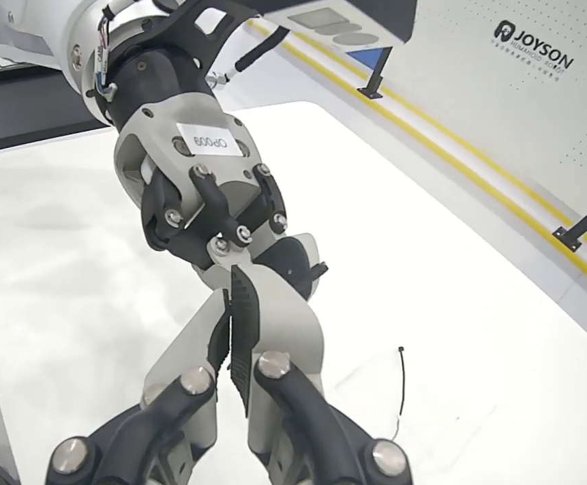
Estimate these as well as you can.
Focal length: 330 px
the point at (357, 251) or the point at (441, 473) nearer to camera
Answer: the point at (441, 473)
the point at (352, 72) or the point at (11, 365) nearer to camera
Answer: the point at (11, 365)
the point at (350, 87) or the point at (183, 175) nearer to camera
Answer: the point at (183, 175)
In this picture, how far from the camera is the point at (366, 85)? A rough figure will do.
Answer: roughly 204 cm
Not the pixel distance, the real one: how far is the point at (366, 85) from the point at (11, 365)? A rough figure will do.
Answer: roughly 216 cm
